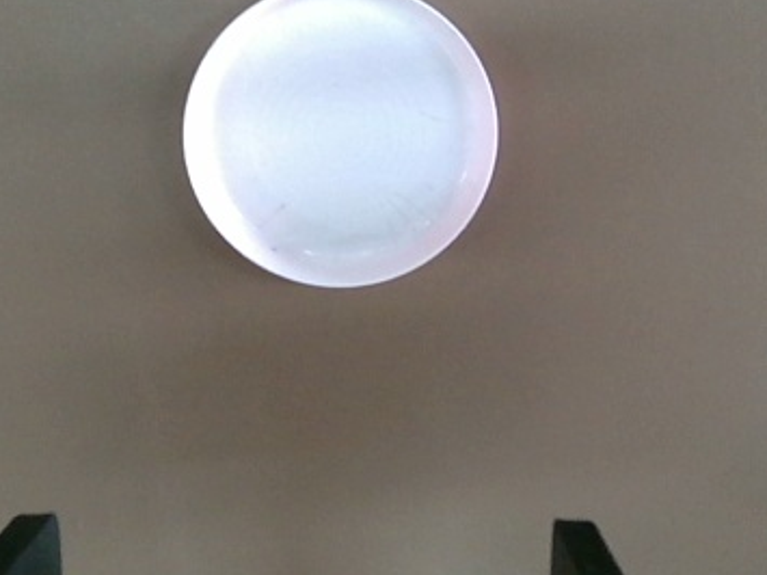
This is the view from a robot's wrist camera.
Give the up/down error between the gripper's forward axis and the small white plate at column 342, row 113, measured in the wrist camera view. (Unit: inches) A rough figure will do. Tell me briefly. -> 4 in up in the wrist view.
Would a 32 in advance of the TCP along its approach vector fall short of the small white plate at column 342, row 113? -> no
